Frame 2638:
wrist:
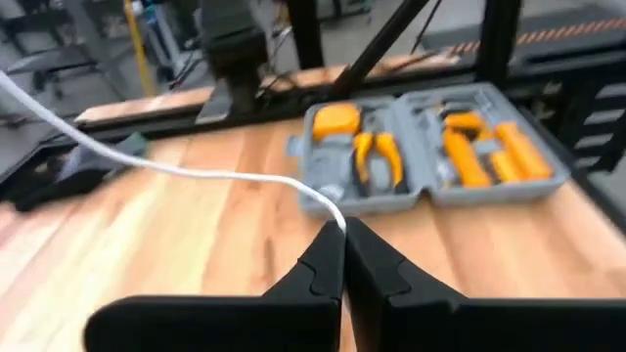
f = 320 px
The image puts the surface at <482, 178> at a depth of 30.6 centimeters.
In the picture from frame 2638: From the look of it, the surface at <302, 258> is 7.4 centimeters from the camera.
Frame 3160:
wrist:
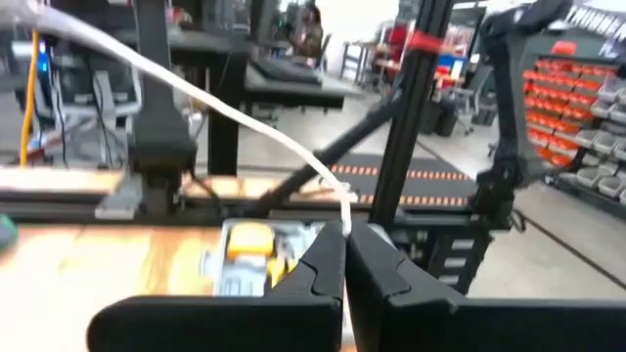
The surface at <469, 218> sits 61.8 centimeters from the camera.
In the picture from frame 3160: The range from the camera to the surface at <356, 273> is 8.0 centimeters.
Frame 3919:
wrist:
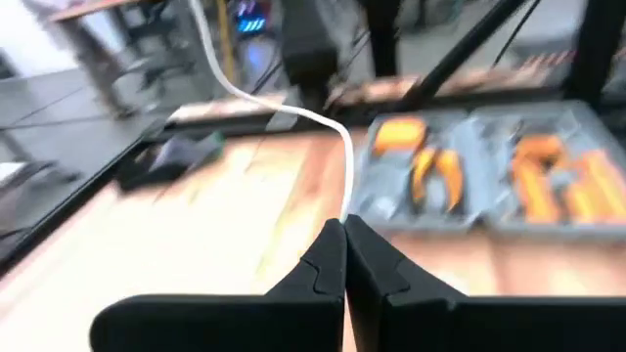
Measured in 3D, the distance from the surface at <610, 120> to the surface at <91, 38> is 346.3 centimeters.
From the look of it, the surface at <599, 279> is 24.4 centimeters from the camera.
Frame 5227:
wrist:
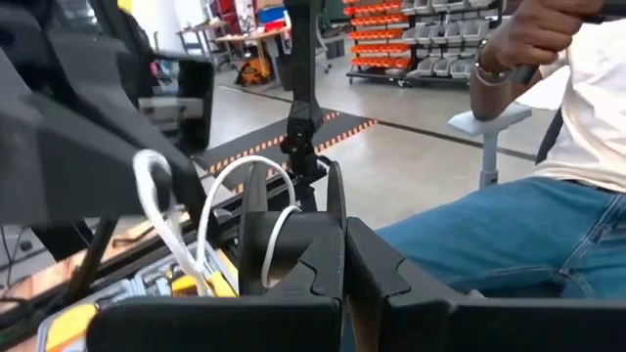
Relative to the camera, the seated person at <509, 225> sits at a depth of 62.5 centimeters.
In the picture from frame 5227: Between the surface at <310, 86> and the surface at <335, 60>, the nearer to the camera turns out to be the surface at <310, 86>.
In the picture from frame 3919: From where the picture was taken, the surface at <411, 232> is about 31.4 centimeters away.
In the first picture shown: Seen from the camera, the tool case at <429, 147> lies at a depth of 35.7 centimeters.
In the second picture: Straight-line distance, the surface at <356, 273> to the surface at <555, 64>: 408.8 centimeters.
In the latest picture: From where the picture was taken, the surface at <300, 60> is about 59.4 centimeters away.
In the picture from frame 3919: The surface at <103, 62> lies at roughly 281.6 centimeters from the camera.
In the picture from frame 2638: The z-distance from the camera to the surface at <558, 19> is 235.5 centimeters.
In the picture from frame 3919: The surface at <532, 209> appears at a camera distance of 28.5 centimeters.
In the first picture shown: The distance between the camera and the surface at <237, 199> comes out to 37.8 centimeters.
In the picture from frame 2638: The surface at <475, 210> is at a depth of 30.2 centimeters.
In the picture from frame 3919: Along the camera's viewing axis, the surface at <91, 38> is 271.0 centimeters out.
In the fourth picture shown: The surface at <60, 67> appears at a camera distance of 10.0 centimeters.
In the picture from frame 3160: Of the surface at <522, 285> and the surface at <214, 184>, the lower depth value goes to the surface at <214, 184>.
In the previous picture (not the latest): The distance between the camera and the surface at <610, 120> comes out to 37.5 centimeters.
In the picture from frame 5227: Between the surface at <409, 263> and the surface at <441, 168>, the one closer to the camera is the surface at <409, 263>.
